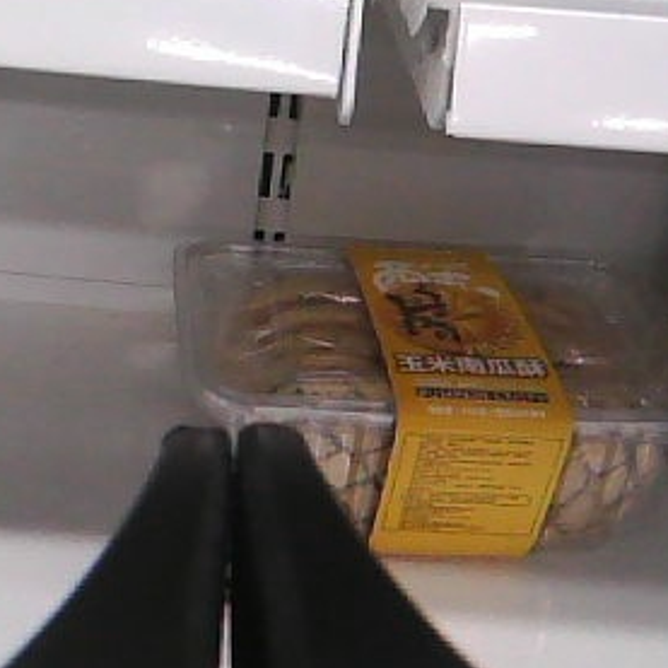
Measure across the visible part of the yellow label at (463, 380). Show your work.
Actual span ~ 15.2 cm
Edges: (453, 251), (478, 556)
Apparent span = sqrt((478 - 453)**2 + (556 - 251)**2) = 306 px
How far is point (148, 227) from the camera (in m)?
0.690
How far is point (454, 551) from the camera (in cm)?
52.5
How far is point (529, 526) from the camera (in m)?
0.518
